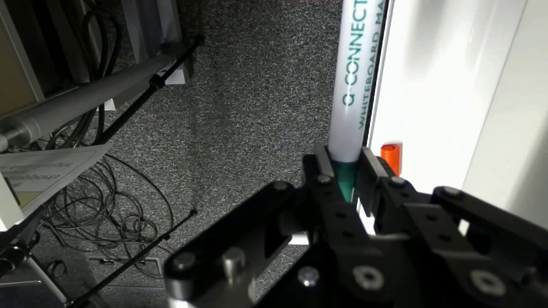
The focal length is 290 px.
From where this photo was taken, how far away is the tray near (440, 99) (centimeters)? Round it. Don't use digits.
twenty-nine centimetres

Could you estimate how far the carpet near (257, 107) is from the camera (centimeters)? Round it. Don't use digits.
ninety-nine centimetres

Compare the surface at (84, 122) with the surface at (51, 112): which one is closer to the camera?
the surface at (51, 112)

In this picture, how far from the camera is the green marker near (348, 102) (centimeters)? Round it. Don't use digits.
fifteen centimetres

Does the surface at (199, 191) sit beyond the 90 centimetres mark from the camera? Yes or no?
yes

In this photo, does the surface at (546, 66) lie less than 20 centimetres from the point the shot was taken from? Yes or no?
no

